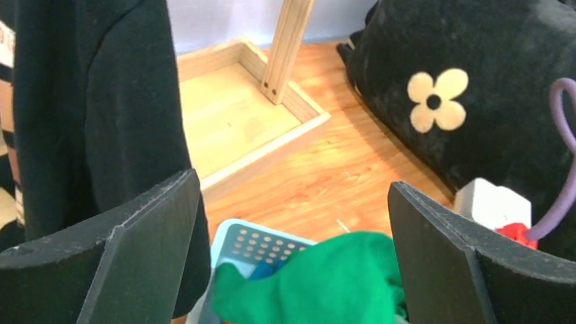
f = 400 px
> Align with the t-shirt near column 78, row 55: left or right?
Left
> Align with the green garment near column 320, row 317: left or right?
Right
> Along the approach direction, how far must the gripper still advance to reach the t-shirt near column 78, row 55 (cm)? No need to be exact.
About 5 centimeters
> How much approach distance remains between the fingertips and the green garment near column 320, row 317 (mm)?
About 6 millimeters
